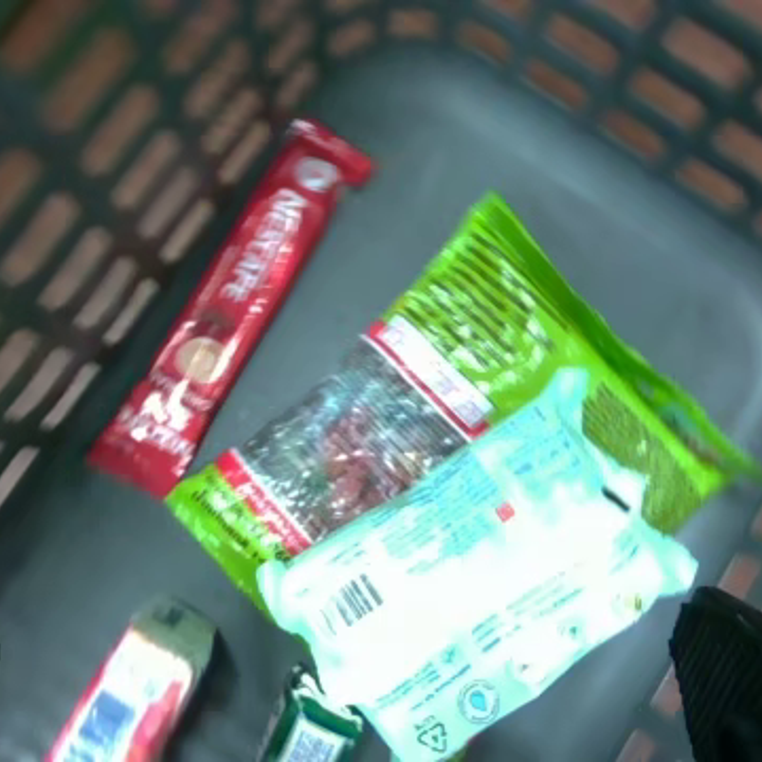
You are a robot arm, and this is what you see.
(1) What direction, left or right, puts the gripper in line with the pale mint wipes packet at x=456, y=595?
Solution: right
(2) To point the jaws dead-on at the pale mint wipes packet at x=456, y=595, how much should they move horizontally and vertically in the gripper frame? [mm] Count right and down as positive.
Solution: [37, 80]
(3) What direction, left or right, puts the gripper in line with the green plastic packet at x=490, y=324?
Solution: right
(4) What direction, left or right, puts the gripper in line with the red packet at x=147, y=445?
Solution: left
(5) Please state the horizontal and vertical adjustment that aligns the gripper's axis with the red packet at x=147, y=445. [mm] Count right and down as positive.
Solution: [-71, 61]
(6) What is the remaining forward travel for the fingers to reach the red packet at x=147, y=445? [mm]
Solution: 149
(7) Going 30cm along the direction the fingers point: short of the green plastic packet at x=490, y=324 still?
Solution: No.
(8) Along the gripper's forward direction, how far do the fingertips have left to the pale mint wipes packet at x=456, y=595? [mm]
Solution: 91
